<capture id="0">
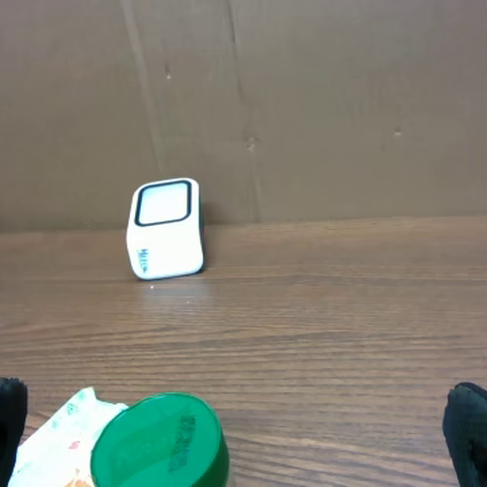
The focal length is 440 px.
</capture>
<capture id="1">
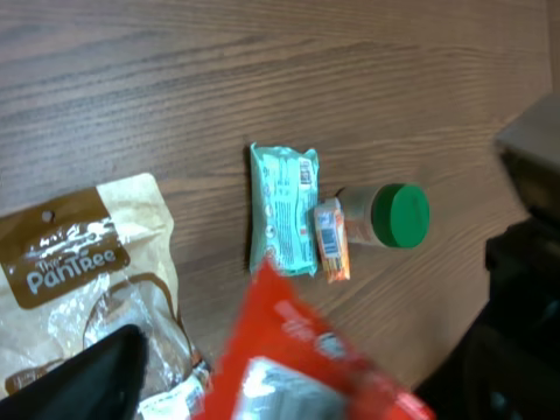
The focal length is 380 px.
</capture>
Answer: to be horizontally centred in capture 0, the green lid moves right.
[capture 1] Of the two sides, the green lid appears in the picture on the right.
